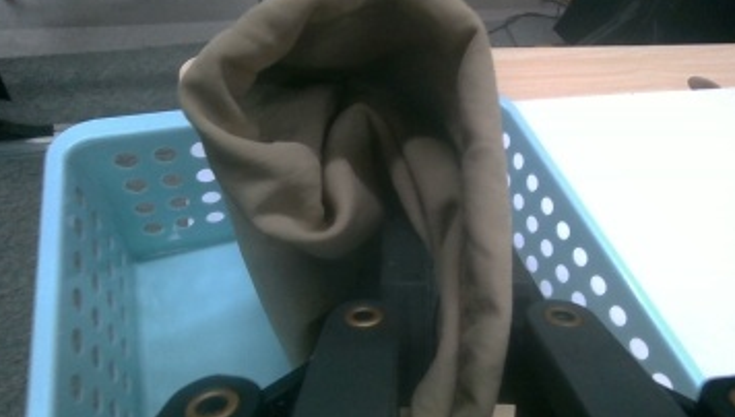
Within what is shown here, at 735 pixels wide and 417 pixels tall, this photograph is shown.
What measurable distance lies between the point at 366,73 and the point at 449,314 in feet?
0.192

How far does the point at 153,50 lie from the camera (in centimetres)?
132.1

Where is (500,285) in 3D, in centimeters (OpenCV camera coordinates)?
(2.2, 1.3, 7.2)

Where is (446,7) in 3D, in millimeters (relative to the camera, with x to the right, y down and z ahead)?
(15, -37, 82)

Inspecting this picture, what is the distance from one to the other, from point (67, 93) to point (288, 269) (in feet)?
4.314

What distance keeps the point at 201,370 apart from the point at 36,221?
38.01 inches

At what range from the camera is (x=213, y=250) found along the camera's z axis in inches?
9.94

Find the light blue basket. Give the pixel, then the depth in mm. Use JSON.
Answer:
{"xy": [89, 240], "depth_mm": 185}

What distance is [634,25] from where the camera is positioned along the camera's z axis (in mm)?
1400

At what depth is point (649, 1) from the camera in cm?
133.6

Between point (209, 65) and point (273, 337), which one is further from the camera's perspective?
point (273, 337)

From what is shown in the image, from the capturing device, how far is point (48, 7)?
135.3cm

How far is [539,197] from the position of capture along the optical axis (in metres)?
0.219

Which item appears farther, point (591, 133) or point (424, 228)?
point (591, 133)

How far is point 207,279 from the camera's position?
242 mm

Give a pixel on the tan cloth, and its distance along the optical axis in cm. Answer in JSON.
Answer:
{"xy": [370, 157], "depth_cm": 10.8}

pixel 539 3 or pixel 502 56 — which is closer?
pixel 502 56

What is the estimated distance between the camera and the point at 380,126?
4.13 inches

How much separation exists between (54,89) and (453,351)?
1392 millimetres
